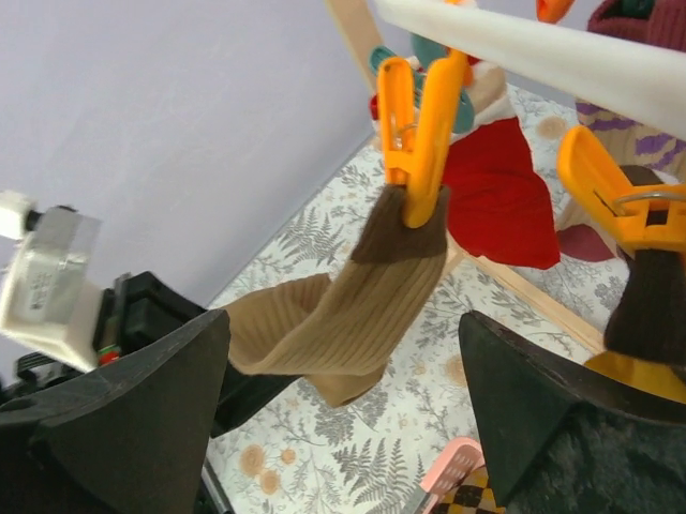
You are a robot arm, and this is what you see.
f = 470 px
From the viewpoint of this photo, the spot at (107, 308) is 24.0 cm away.
A string stretched from the spot at (449, 397) to the spot at (172, 398) would measure 48.2 cm.
The range from the camera to the spot at (397, 359) is 58.4 cm.
